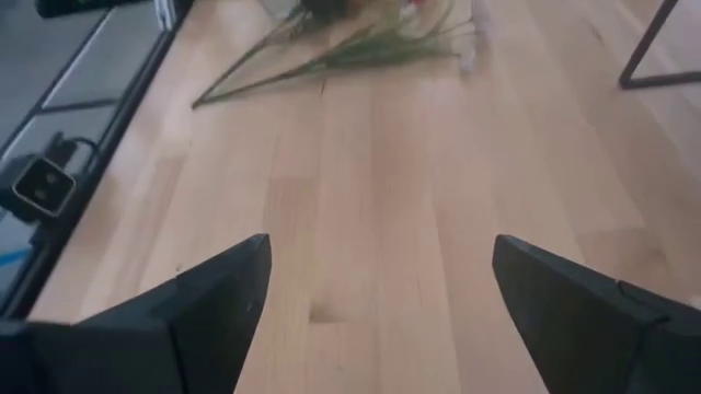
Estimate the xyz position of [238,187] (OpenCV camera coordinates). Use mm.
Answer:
(-99, -8, 313)

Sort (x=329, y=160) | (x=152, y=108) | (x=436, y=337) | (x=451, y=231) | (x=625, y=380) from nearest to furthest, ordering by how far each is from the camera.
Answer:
(x=625, y=380), (x=436, y=337), (x=451, y=231), (x=329, y=160), (x=152, y=108)

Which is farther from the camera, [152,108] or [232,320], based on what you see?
[152,108]

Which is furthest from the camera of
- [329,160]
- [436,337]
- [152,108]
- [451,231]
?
[152,108]

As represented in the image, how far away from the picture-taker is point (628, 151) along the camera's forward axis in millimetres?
273

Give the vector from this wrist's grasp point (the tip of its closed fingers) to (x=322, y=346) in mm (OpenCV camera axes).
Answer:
(-28, 77, 114)

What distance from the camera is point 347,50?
0.386 meters

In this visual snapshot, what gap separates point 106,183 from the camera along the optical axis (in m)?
0.342

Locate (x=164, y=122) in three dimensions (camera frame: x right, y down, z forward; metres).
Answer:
(-0.204, -0.083, 0.387)

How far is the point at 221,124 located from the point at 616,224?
357mm

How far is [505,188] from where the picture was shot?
270mm

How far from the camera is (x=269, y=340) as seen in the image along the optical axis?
23.0cm

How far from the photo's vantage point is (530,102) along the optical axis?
0.318 meters

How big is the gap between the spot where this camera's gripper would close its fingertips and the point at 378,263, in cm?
14.5

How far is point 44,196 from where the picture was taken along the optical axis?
299 mm

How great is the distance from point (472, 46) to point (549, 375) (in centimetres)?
37.0

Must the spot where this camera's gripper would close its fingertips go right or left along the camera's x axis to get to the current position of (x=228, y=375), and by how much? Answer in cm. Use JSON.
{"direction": "left", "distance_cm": 3.8}

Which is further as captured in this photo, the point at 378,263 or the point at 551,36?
the point at 551,36

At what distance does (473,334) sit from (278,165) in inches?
8.25

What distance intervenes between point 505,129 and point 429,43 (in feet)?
0.493

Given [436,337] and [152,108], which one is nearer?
[436,337]

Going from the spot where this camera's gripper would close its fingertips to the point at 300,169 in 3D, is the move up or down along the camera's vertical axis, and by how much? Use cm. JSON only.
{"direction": "up", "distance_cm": 4.3}

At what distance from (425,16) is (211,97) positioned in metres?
0.272

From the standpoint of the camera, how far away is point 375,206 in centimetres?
28.0

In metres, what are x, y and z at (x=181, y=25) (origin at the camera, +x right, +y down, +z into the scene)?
(-0.250, -0.254, 0.518)

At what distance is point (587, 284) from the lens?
0.233 feet

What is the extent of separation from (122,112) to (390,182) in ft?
1.062
